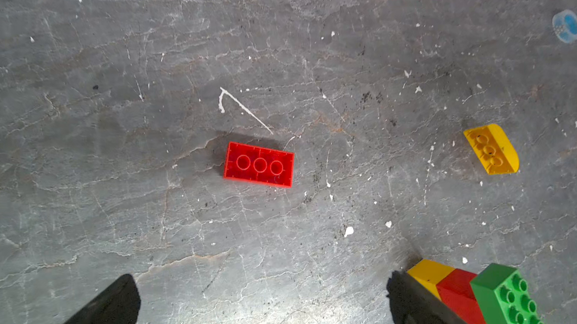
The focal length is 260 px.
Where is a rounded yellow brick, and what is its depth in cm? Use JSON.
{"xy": [491, 149], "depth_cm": 32.8}
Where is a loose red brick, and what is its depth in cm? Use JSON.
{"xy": [258, 165], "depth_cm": 24.3}
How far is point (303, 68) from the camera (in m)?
0.294
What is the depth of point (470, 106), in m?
0.356
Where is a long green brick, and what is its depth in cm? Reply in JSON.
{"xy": [511, 314], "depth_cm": 19.7}
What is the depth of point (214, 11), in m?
0.276
